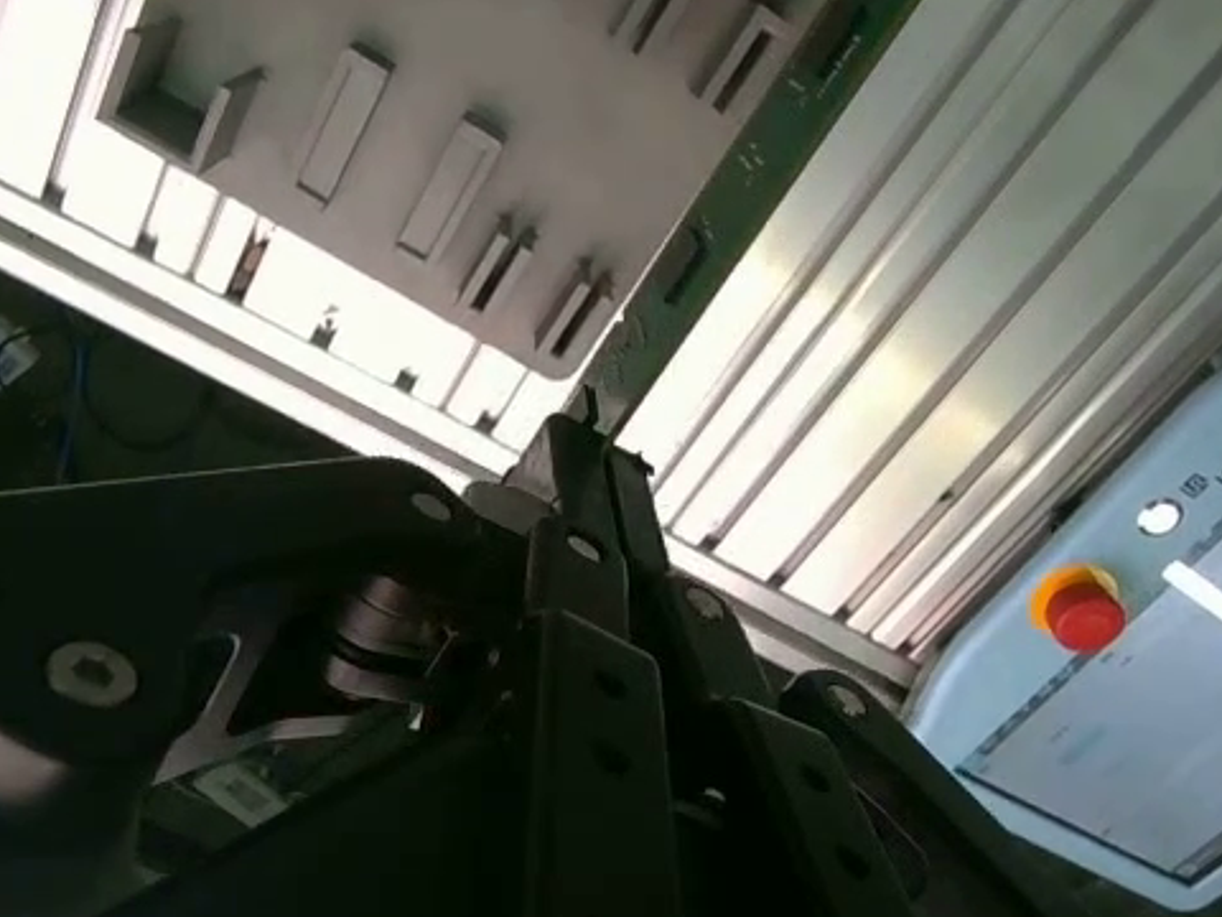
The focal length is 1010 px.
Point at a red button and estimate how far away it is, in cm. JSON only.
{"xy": [1085, 617], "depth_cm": 42.4}
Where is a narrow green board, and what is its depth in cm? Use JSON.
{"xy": [780, 138], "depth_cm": 15.7}
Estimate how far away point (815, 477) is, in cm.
45.5
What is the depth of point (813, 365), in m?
0.427
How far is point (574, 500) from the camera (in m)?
0.141
